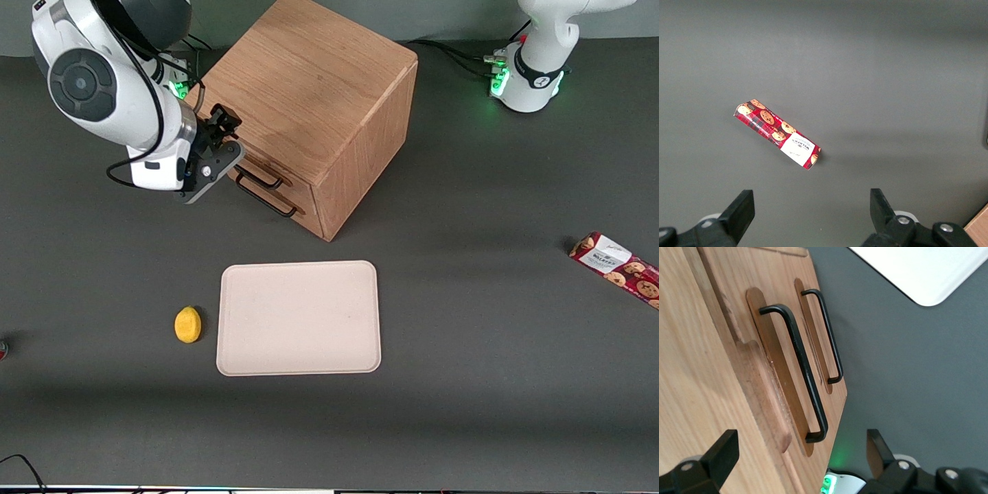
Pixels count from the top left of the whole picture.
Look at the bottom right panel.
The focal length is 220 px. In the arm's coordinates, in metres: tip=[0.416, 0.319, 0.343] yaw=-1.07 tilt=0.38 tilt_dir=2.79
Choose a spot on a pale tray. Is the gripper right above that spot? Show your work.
Pale tray: pixel (912, 250)
Where the gripper would land: (857, 322)
Offset right in the picture ≈ 0.094 m
Offset up in the picture ≈ 0.140 m
Picture right, in the arm's axes = (cos(yaw), sin(yaw)) = (cos(-1.07), sin(-1.07)) = (0.480, -0.877)
Picture up, in the arm's axes = (-sin(yaw), cos(yaw)) = (0.877, 0.480)
Move = offset right × picture right + offset up × picture up = 0.094 × (0.480, -0.877) + 0.140 × (0.877, 0.480) = (0.168, -0.015) m
Goal = tip + move = (0.416, 0.319) + (0.168, -0.015) = (0.584, 0.304) m
Distance to move = √(0.168² + (-0.015)²) = 0.169 m
Lined up (within 0.02 m)? 0.169 ≥ 0.02, so no
